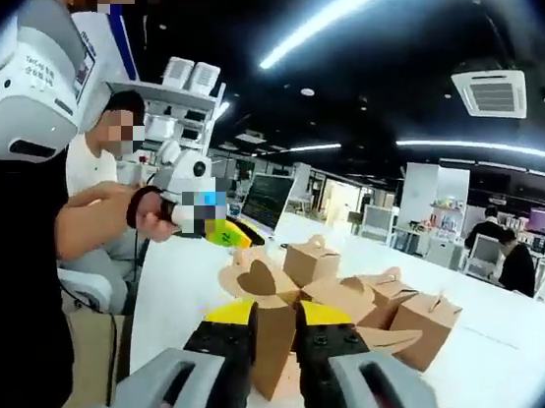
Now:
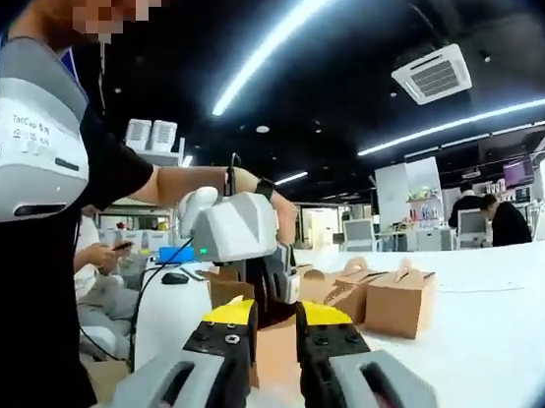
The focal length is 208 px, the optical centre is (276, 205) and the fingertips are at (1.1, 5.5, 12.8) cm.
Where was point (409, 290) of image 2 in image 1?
[440, 325]
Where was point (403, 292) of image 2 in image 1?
[433, 324]
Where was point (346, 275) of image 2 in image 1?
[380, 284]
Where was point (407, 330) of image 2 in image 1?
[421, 360]
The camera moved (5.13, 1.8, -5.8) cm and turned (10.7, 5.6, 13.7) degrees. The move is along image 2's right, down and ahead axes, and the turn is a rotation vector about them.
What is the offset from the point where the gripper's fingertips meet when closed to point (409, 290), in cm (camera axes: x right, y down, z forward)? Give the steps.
In image 1: (440, 325)
Lens distortion: too large to triangulate
Depth by eye ≈ 23.0 cm
Right of the camera ≈ 18.7 cm
Down from the camera ≈ 12.0 cm
From the fingertips = (right, down, depth) - fingertips = (18.7, 12.0, 23.0) - (1.1, 5.5, 12.8) = (17.6, 6.5, 10.2) cm
Between the fingers? no
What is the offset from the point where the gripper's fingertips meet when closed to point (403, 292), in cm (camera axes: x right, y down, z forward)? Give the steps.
In image 1: (433, 324)
Lens distortion: too large to triangulate
Depth by eye ≈ 23.8 cm
Right of the camera ≈ 18.2 cm
Down from the camera ≈ 12.5 cm
From the fingertips = (right, down, depth) - fingertips = (18.2, 12.5, 23.8) - (1.1, 5.5, 12.8) = (17.1, 7.0, 11.0) cm
Between the fingers? no
